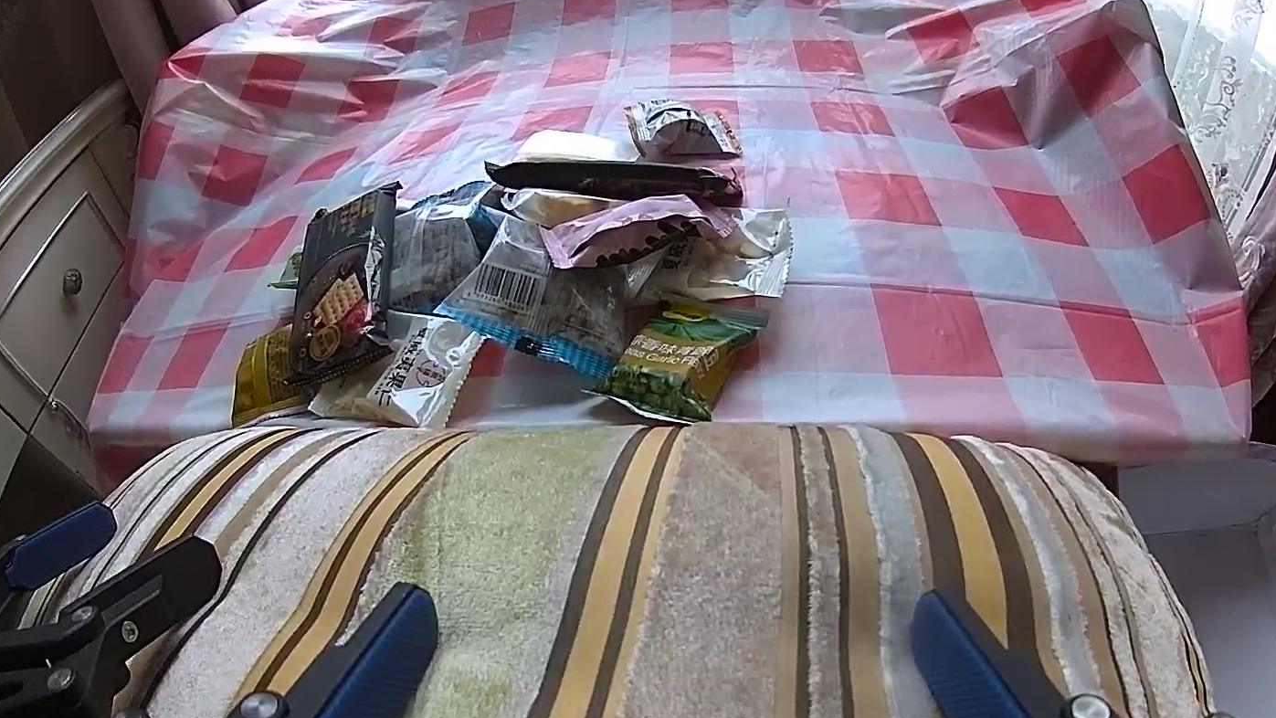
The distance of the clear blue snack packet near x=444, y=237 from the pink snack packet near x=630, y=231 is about 4.0 inches.
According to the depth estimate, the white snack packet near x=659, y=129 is 12.4 inches from the camera.
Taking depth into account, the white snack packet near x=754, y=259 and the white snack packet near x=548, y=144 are 6.9 inches apart.
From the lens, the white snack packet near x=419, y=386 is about 8.8 inches away.
